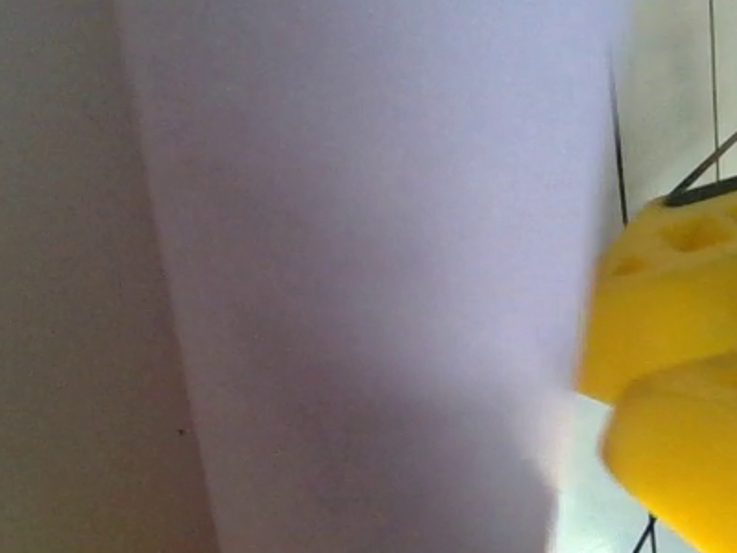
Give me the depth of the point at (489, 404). 75 millimeters
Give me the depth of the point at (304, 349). 66 millimeters
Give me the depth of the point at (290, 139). 64 millimeters
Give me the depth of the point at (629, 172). 207 millimeters
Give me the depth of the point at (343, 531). 68 millimeters
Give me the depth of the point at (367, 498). 68 millimeters
